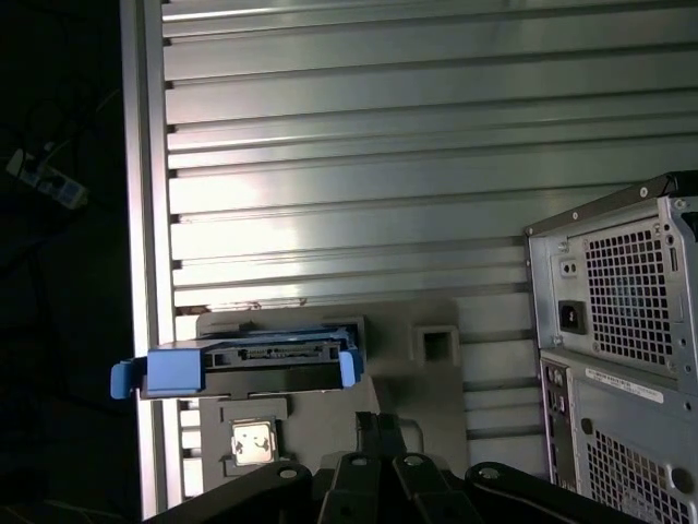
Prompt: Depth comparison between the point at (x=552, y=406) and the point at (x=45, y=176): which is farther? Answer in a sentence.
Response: Of the point at (x=552, y=406) and the point at (x=45, y=176), the one sitting further away is the point at (x=45, y=176).

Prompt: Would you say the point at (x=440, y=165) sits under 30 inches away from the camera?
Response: yes

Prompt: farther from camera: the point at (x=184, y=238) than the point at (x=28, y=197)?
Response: no

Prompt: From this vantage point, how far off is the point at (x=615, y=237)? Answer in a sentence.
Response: The picture puts the point at (x=615, y=237) at a depth of 10.3 inches.

